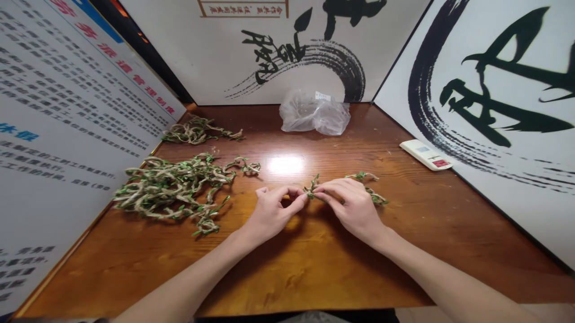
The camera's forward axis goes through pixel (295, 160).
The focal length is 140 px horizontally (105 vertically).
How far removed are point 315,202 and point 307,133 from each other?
0.271m

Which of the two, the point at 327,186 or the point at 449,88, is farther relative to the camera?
the point at 449,88

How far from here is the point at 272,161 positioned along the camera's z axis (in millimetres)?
353

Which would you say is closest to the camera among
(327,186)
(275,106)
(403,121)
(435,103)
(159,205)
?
(327,186)

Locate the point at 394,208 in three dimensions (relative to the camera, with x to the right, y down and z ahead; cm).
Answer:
(19.7, 12.7, 28.2)

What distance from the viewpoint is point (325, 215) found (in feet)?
0.891

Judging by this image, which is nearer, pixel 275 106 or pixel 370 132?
pixel 370 132

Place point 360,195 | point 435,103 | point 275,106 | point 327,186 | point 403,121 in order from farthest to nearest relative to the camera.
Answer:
1. point 275,106
2. point 403,121
3. point 435,103
4. point 327,186
5. point 360,195

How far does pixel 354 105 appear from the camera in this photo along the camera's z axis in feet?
1.904

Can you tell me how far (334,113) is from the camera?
40.7 cm

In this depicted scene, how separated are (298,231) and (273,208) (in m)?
0.100

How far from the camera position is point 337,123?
0.420m

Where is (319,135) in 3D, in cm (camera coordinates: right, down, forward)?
(7.2, -10.4, 43.1)

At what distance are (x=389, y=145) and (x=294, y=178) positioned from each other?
0.309 metres

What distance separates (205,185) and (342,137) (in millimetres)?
398

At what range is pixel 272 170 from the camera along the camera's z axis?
0.336 metres

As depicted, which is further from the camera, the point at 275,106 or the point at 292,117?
the point at 275,106

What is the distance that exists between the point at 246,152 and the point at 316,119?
0.736 ft

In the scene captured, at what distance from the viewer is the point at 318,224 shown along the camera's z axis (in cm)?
26.2

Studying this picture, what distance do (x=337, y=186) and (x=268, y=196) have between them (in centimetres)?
11.2

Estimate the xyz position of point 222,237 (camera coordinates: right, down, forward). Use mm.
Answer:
(-127, 176, 245)

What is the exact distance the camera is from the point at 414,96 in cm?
40.5

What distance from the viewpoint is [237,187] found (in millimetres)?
311
